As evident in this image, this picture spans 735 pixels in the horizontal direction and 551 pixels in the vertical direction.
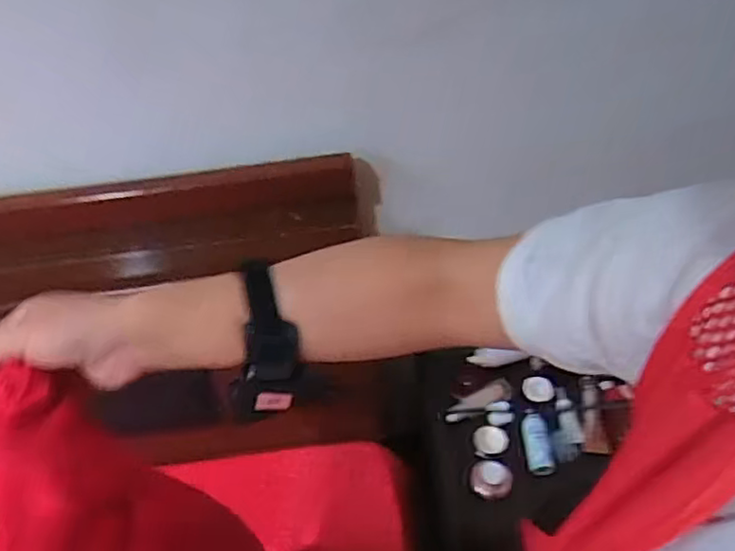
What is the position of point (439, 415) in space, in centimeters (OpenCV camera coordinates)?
(12.3, 24.1, 111.5)

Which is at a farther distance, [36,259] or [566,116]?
[36,259]

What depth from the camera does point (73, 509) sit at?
1.123ft

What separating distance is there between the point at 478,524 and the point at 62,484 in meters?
0.83

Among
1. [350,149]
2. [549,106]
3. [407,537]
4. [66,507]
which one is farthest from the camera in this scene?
[407,537]

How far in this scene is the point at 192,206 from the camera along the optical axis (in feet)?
2.86

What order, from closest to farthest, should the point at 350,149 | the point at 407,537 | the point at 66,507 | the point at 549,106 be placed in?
the point at 66,507 → the point at 549,106 → the point at 350,149 → the point at 407,537

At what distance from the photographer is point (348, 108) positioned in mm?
735

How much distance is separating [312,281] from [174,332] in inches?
3.76

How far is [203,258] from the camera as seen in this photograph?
97.0cm

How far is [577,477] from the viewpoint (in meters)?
1.06

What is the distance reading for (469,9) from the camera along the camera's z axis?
23.61 inches

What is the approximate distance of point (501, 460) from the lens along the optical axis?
1050mm

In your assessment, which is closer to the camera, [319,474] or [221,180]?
[221,180]

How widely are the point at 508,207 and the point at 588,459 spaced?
0.47 metres

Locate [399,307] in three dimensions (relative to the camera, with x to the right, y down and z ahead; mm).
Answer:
(21, 21, 428)

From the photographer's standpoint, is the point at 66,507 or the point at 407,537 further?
the point at 407,537

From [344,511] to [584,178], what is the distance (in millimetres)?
618

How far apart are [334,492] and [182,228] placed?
1.568ft

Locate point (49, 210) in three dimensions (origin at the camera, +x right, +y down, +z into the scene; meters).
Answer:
(-0.418, -0.085, 0.850)

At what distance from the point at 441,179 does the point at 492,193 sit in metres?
0.07

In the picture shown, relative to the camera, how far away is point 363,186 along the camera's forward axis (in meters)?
0.91

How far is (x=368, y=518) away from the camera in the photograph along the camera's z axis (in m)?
1.02
